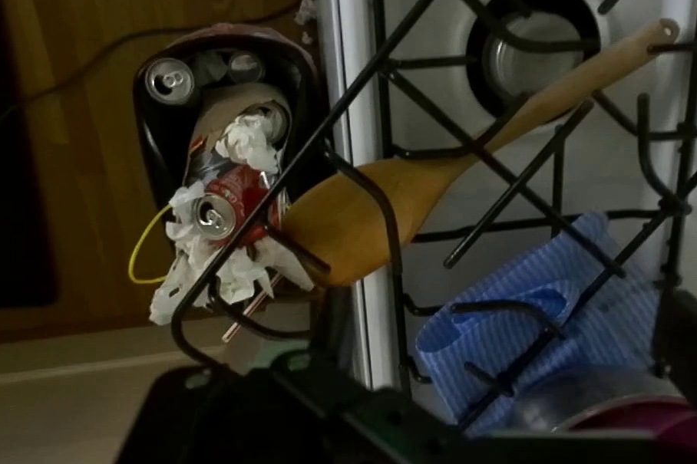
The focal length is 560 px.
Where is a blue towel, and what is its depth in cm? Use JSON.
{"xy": [546, 277], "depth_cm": 40.3}
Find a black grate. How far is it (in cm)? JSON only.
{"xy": [381, 66], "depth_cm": 34.7}
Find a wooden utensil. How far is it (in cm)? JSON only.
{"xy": [334, 219], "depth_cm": 38.3}
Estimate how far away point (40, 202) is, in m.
1.272
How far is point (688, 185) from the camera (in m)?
0.419
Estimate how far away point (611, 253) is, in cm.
41.3
